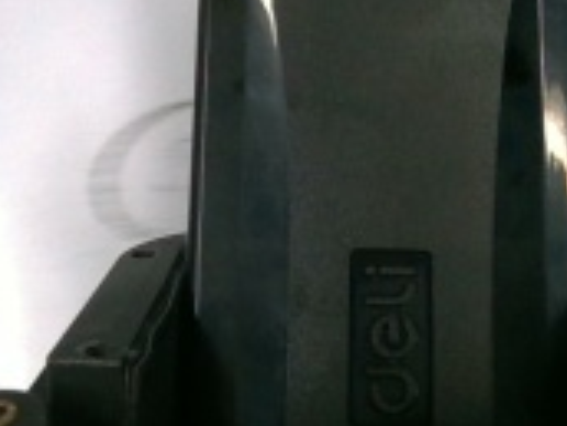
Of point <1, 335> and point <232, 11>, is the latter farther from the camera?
No.

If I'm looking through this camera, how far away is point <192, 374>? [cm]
7.5 cm.

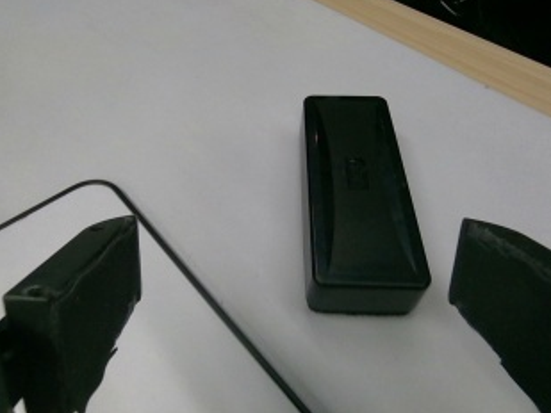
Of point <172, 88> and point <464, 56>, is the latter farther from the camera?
Yes.

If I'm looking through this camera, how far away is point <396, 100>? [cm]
27.2 cm.

